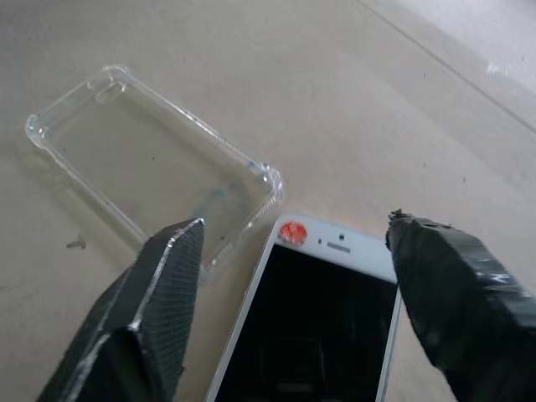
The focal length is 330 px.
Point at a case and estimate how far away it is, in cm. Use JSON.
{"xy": [152, 154], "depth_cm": 16.5}
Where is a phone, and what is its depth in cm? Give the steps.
Pixel: (318, 327)
Edges: (241, 306), (395, 332)
Span in pixels = sqrt((395 - 241)**2 + (332 - 306)**2) = 156 px
Actual span ~ 5.9 cm
Distance = focal length * actual span / span in pixels = 330 * 5.9 / 156 = 12.5 cm
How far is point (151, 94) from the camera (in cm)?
18.3
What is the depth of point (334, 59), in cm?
19.3
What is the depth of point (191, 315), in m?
0.084
